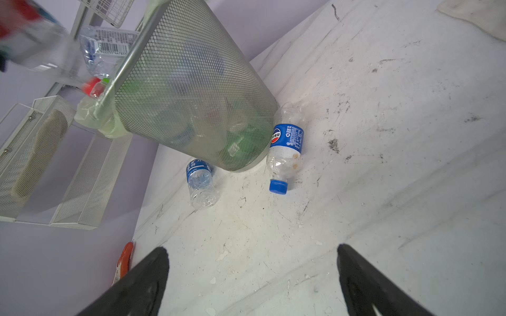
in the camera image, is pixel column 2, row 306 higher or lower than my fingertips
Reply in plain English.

In the camera image, pixel column 2, row 306 appears lower than the fingertips.

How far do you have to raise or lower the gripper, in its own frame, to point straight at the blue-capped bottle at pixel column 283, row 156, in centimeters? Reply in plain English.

The TCP, moving up or down in the end effector's frame to center on the blue-capped bottle at pixel column 283, row 156, needs to go 5.3 centimeters down.

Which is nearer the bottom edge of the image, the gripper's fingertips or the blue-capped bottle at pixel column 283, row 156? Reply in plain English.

The gripper's fingertips are nearer the bottom of the image than the blue-capped bottle at pixel column 283, row 156.

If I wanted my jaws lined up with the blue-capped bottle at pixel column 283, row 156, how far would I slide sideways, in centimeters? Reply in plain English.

The arm's lateral step to align the jaws with the blue-capped bottle at pixel column 283, row 156 is 6.0 centimeters right.

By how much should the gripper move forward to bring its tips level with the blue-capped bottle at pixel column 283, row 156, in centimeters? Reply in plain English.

For the fingertips to be even with the blue-capped bottle at pixel column 283, row 156, the arm must advance 20.5 centimeters.

